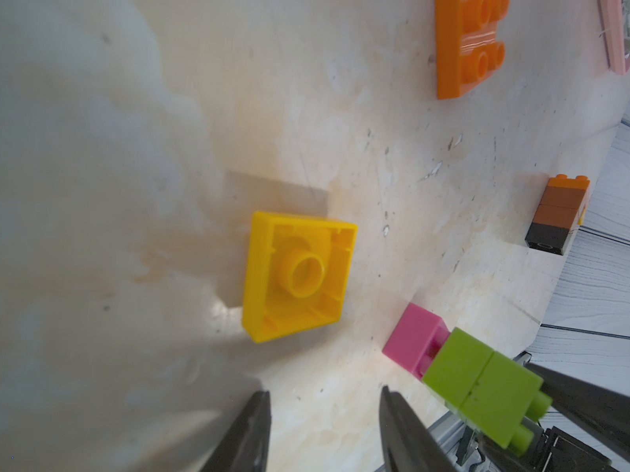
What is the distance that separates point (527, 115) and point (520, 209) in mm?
86

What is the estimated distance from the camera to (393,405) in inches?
3.18

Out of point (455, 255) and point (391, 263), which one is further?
point (455, 255)

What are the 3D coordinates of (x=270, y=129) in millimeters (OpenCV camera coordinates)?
(-12, -26, 72)

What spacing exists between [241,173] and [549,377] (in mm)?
162

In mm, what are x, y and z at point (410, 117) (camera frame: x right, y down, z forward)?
(38, -44, 107)

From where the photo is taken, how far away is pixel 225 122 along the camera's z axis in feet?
0.210

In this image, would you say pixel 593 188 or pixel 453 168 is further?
pixel 593 188

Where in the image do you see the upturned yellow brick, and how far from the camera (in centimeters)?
(299,275), 7.6 centimeters

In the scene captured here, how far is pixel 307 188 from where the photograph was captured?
84 mm

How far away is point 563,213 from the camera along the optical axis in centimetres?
25.9

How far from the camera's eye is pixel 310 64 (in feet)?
0.245

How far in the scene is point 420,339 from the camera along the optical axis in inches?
5.26

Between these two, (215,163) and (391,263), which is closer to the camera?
(215,163)

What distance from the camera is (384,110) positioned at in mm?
97

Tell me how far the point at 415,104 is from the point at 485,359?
0.353 ft

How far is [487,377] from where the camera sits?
0.112 m

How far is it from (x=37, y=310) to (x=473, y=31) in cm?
14.9
